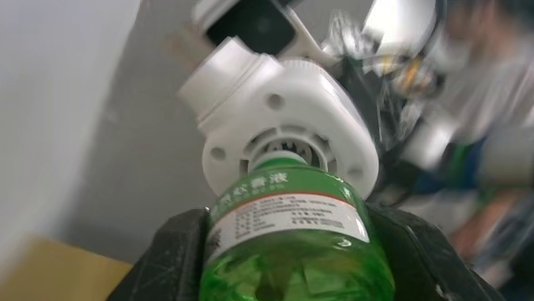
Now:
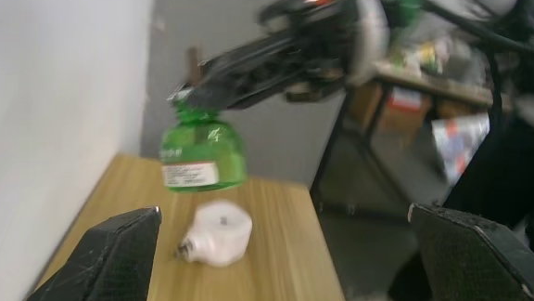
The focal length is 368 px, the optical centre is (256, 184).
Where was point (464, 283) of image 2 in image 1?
on the gripper
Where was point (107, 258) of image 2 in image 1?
on the gripper
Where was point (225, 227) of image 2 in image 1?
out of view
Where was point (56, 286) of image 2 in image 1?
on the gripper
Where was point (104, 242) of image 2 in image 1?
on the gripper
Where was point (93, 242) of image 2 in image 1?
on the gripper
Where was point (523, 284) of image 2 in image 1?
on the gripper
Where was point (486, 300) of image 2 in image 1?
on the gripper
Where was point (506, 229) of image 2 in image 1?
on the gripper
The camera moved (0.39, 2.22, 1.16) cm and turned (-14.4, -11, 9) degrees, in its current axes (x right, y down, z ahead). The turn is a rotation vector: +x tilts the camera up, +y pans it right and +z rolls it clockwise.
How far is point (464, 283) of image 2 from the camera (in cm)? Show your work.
Match in image 1: it moves with the camera, so can't triangulate
Depth by eye ≈ 7.7 cm
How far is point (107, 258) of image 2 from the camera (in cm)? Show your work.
Match in image 1: it moves with the camera, so can't triangulate
Depth by eye ≈ 6.9 cm
